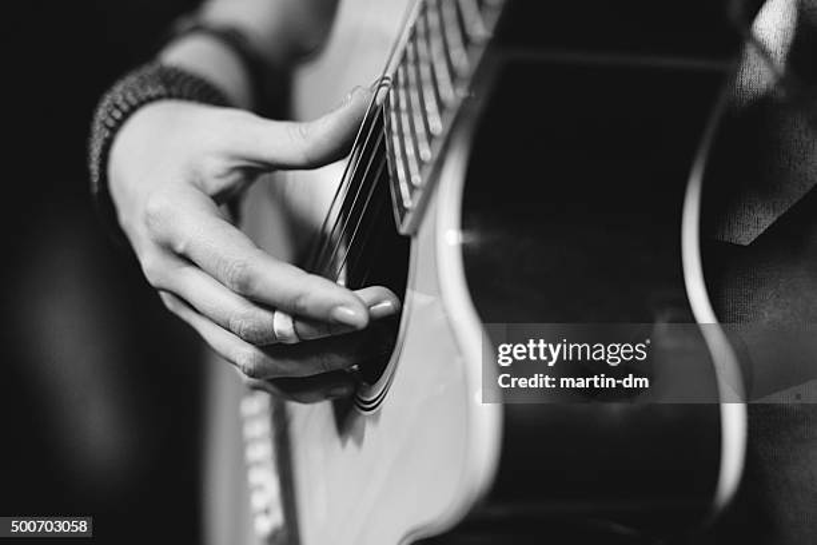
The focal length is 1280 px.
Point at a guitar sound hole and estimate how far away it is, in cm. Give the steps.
Location: (378, 269)
Edges: (378, 378), (381, 172)
Size in pixels = √((381 - 378)² + (378 - 172)²) = 206 px
Real size ≈ 9.0 cm
Distance = focal length · real size / size in pixels = 1280 · 9.0 / 206 = 55.9 cm
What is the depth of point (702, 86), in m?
0.46
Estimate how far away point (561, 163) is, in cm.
48.0
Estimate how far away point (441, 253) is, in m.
0.49
